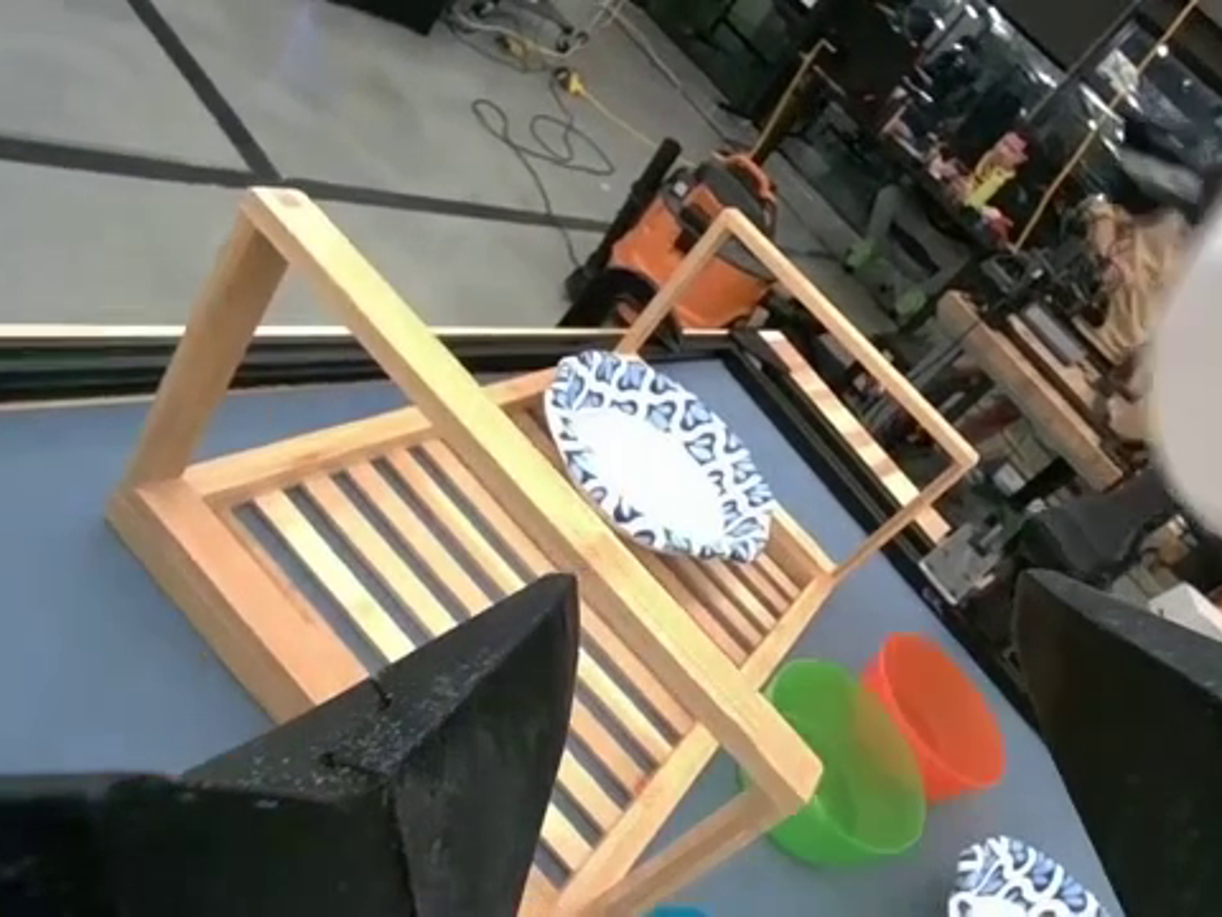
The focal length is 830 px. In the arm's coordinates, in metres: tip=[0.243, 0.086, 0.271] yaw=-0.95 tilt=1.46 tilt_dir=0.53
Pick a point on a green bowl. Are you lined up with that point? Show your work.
Green bowl: pixel (831, 829)
Where the gripper would land, going straight down: below the image
Error right in the image ≈ 0.238 m
Error up in the image ≈ 0.214 m
Image right, in the arm's axes = (cos(yaw), sin(yaw)) = (cos(-0.95), sin(-0.95)) = (0.582, -0.813)
Image up, in the arm's axes = (-sin(yaw), cos(yaw)) = (0.813, 0.582)
Move = error right × image right + error up × image up = 0.238 × (0.582, -0.813) + 0.214 × (0.813, 0.582) = (0.312, -0.069) m
Goal = tip + move = (0.243, 0.086) + (0.312, -0.069) = (0.555, 0.017) m
Length of the move = √(0.312² + (-0.069)²) = 0.320 m
Lined up (within 0.02 m)? 0.320 ≥ 0.02, so no
